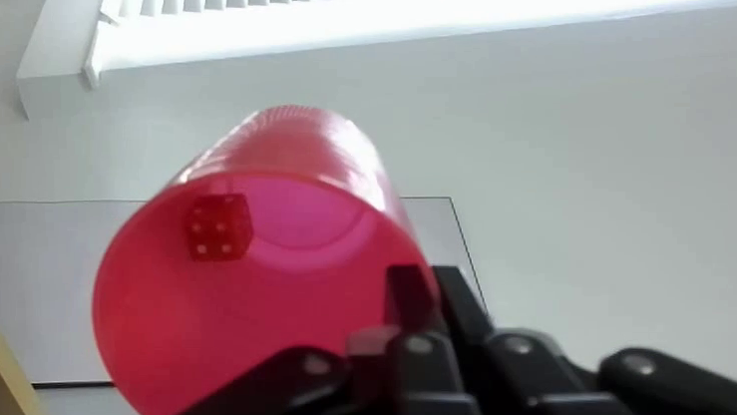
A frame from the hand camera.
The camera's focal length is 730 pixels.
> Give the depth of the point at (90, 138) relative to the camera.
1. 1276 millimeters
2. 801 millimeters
1
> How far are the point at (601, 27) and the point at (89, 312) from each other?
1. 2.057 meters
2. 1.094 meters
2
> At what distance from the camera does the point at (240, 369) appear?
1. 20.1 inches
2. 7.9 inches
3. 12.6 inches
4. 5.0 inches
2
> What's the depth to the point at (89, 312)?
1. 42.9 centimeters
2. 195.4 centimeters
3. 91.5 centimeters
3
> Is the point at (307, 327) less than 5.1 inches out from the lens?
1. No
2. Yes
1
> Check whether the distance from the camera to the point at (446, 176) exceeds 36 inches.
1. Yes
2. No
1
